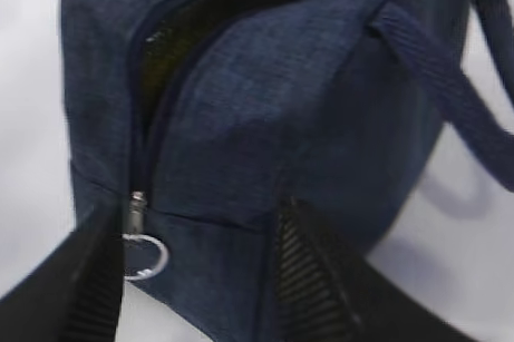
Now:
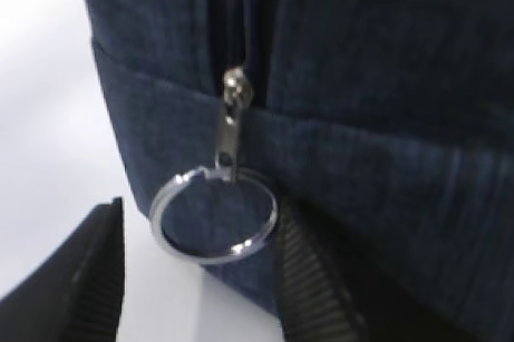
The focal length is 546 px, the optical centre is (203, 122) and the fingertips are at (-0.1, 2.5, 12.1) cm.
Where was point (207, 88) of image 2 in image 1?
[125, 196]
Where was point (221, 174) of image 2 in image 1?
[133, 237]
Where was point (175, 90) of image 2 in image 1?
[111, 194]
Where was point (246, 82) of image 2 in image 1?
[144, 198]
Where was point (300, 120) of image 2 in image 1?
[167, 215]
